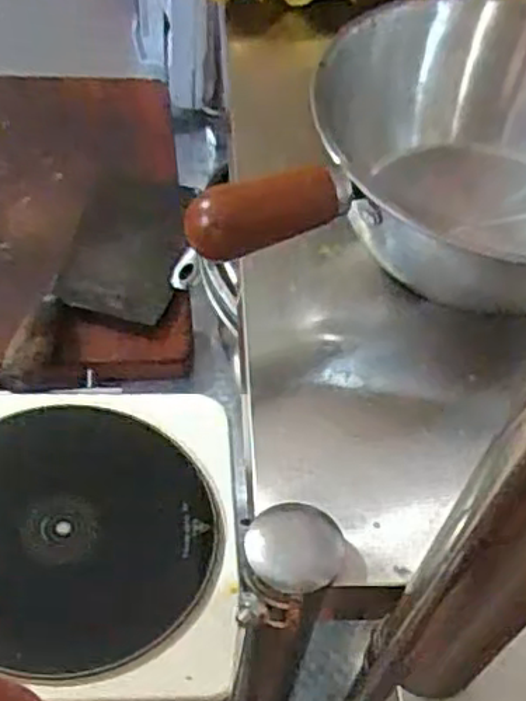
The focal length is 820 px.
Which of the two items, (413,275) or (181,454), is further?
(181,454)

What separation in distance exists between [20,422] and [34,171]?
1.052 feet

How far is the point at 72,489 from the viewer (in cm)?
58.2

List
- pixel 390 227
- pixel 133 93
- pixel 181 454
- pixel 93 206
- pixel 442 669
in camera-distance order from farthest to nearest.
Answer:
pixel 133 93 > pixel 93 206 > pixel 181 454 > pixel 390 227 > pixel 442 669

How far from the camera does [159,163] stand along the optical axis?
85.8cm

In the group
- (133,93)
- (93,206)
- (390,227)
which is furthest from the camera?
(133,93)

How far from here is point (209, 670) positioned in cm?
50.8

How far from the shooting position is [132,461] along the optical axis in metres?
0.60

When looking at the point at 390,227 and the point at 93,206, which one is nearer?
the point at 390,227

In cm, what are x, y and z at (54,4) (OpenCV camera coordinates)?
(-27.9, -44.1, 117.4)

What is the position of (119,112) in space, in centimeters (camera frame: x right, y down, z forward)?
(-15.1, -23.7, 90.4)

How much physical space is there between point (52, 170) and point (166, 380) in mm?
276

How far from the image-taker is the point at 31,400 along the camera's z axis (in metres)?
0.63

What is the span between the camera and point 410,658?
274 mm

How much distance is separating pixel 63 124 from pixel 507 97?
546mm

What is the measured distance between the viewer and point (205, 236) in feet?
1.12

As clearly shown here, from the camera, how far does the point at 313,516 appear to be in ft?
1.07

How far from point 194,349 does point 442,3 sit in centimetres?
35.2

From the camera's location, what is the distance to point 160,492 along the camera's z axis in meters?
0.58

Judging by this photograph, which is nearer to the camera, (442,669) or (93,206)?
(442,669)

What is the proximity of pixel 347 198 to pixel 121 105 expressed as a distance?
1.999 feet

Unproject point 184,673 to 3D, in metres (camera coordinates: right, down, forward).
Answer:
(-0.051, 0.213, 0.505)

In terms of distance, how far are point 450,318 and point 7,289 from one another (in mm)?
462
